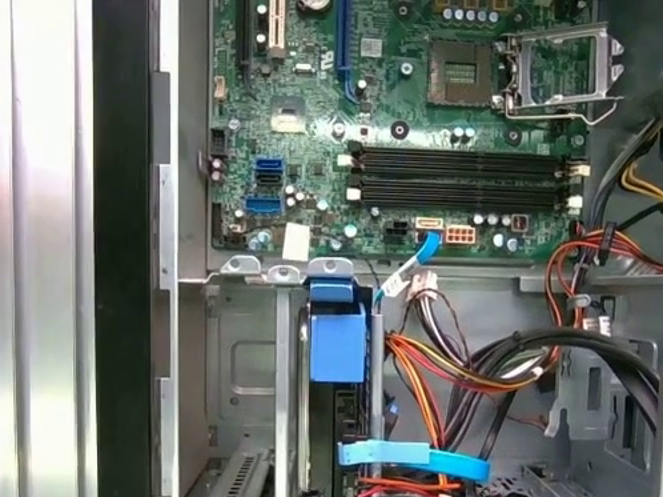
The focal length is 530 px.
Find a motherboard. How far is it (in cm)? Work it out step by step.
Pixel: (361, 136)
Edge pixels: (211, 126), (586, 129)
Apparent size = √((586 − 211)² + (129 − 126)²) = 375 px
Physical size ≈ 24.6 cm
Distance = focal length × physical size ÷ apparent size = 530 × 24.6 ÷ 375 = 34.8 cm
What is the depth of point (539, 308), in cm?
36.9
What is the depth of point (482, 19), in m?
0.340
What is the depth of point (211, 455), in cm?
35.3
